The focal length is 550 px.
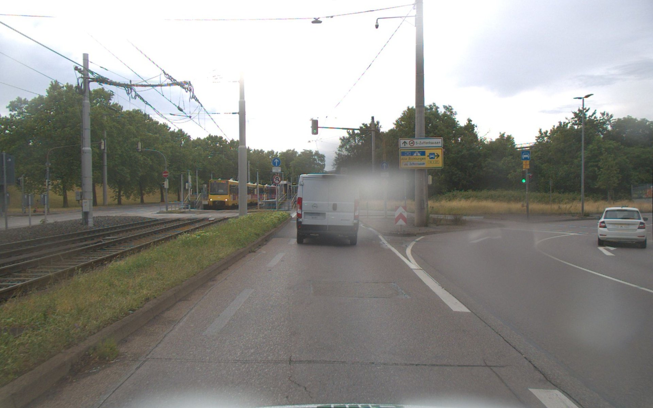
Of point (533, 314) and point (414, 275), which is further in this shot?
point (414, 275)

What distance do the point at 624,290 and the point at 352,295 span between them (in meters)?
4.77

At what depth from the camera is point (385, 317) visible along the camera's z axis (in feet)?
22.7

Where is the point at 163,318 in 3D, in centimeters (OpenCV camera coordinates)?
(-208, 139, 681)

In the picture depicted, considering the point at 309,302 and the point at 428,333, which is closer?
the point at 428,333

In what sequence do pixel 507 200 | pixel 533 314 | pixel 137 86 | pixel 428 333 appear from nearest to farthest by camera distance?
pixel 428 333, pixel 533 314, pixel 137 86, pixel 507 200

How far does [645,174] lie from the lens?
63871 millimetres

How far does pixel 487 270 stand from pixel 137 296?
760 cm

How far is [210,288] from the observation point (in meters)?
8.93

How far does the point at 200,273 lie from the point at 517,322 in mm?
5385

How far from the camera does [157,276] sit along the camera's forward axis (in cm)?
873

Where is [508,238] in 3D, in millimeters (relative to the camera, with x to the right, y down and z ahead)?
(7212, 1451, 22357)

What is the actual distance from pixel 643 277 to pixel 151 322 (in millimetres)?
9734

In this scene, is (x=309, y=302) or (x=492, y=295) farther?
(x=492, y=295)

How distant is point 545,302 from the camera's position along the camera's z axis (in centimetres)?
828

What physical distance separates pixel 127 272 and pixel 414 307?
4841mm

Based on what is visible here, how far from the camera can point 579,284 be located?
400 inches

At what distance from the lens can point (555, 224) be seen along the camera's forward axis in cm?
3258

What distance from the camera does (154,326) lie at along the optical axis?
20.7 feet

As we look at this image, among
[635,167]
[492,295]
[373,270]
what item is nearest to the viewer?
[492,295]

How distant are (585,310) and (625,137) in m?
78.7

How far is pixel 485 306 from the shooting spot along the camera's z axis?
786 cm

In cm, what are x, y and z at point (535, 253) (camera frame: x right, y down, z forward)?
(595, 147, 1602)
